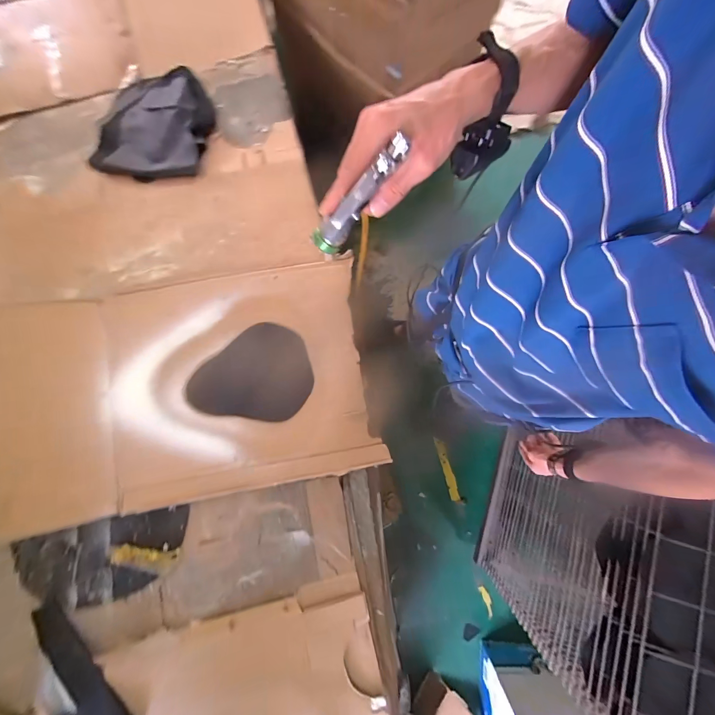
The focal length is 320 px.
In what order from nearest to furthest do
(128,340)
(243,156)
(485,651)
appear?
(128,340) → (243,156) → (485,651)

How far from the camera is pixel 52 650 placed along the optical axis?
0.59 metres

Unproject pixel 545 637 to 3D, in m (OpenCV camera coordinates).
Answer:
(0.508, 0.758, 0.870)

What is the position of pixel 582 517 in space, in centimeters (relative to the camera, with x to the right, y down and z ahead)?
(59.6, 42.4, 85.0)

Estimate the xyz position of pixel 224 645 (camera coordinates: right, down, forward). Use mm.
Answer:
(-251, 545, 608)

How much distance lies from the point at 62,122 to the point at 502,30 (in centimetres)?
224.7

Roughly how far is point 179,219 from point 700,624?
1.35m

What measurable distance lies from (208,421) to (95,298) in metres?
0.40

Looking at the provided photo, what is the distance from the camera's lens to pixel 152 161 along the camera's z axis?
750 millimetres

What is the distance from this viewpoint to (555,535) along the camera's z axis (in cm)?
94.8

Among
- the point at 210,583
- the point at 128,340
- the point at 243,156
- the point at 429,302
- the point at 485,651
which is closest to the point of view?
the point at 429,302

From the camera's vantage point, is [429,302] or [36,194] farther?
[36,194]

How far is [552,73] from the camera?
312 millimetres

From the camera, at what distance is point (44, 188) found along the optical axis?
0.80m

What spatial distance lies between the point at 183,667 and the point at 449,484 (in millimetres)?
1111

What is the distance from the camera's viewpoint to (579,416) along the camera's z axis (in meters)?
0.41

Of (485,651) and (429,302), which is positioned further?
(485,651)

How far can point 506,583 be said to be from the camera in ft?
3.65

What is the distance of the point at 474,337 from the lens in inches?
17.36

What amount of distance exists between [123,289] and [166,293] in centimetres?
11.4

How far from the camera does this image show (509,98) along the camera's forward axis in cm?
30.4

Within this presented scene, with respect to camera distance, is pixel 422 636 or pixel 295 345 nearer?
pixel 295 345

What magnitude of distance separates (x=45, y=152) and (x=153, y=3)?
570 mm
